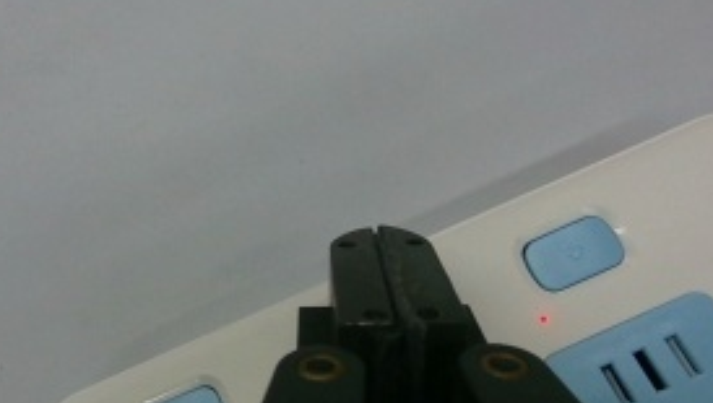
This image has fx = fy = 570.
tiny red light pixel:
(545, 318)
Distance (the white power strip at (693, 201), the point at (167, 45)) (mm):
161
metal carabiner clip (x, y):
no metal carabiner clip in view
